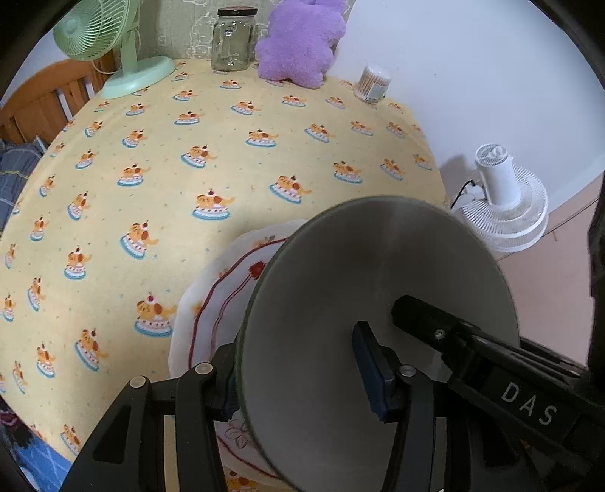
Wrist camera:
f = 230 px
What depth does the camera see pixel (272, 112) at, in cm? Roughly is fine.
28
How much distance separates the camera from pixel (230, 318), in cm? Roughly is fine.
14
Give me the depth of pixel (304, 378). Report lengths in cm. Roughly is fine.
9
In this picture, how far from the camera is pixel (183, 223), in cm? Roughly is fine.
19
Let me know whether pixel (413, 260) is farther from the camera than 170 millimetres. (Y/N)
N
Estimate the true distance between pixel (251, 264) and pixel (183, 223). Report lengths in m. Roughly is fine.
0.10
